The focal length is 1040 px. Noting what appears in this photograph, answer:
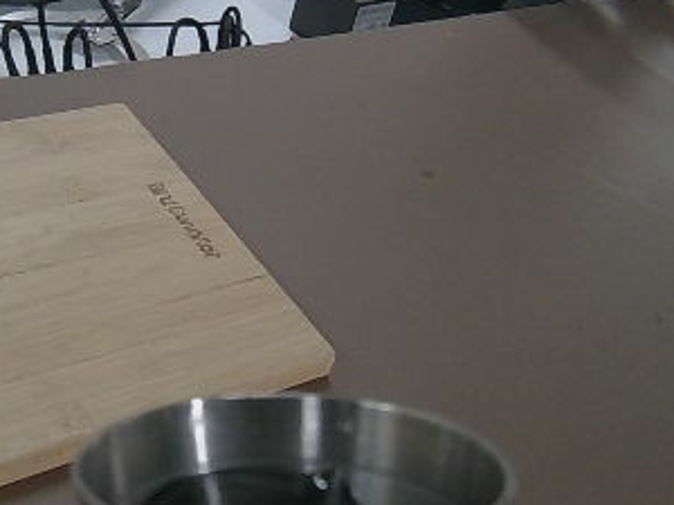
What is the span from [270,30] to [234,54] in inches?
10.59

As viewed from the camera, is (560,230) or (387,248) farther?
(560,230)

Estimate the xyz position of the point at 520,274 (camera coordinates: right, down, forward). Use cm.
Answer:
(11.0, 1.4, 65.9)

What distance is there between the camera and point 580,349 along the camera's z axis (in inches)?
24.36

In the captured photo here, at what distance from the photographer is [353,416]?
10.03 inches

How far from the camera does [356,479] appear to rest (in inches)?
9.88

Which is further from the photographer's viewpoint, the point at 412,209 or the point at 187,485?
the point at 412,209

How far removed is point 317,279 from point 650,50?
0.51 m

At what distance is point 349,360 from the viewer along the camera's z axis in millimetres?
560

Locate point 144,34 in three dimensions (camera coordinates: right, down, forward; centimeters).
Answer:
(-17.6, -20.1, 95.0)

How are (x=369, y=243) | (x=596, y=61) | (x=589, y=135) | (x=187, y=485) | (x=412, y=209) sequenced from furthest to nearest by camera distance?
(x=596, y=61) → (x=589, y=135) → (x=412, y=209) → (x=369, y=243) → (x=187, y=485)

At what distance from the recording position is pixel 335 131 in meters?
0.73

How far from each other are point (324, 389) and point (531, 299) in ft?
0.55

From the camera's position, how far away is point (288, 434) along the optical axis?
252 mm

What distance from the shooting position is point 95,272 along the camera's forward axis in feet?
1.75

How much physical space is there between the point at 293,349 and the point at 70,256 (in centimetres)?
12.6

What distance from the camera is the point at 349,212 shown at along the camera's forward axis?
0.66m

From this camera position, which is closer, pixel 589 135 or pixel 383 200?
pixel 383 200

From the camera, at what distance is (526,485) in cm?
52.6

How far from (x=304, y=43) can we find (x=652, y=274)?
311 mm

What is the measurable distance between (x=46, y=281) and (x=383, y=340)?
7.31 inches

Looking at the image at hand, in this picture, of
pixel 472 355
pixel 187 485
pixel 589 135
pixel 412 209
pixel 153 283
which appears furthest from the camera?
pixel 589 135

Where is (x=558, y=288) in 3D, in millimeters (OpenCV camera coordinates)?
(133, 22, 660)
